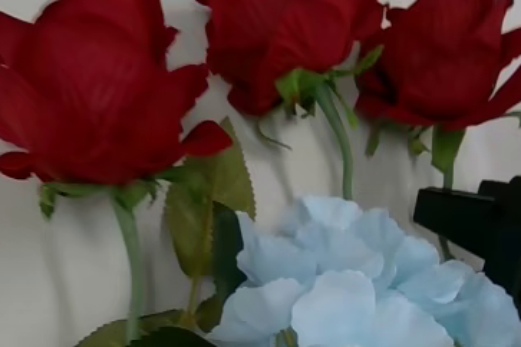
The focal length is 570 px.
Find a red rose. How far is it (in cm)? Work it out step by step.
Pixel: (96, 82)
Edges: (54, 2), (116, 184)
Size in pixels = √((116 − 54)² + (184 − 2)²) = 192 px
Real size ≈ 6.0 cm
Distance = focal length × real size / size in pixels = 570 × 6.0 / 192 = 17.8 cm
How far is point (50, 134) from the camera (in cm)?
17.8
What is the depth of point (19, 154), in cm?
18.7
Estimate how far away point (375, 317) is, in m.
0.191
